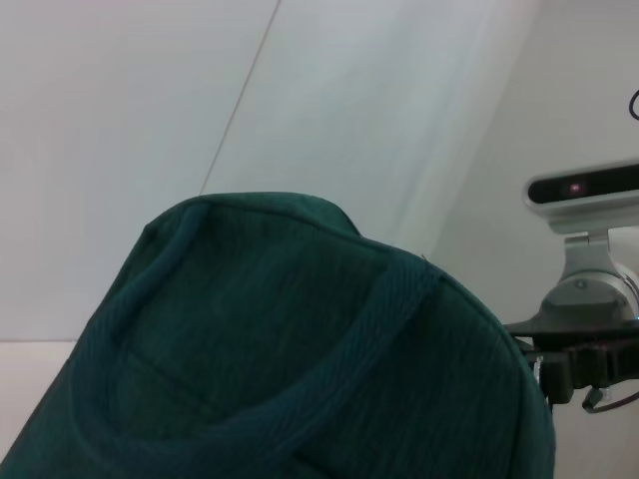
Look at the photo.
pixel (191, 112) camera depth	57.2 centimetres.
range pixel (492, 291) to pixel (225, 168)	95.1 centimetres.
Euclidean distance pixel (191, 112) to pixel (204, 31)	7.3 centimetres.
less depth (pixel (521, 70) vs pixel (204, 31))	Pixel (204, 31).
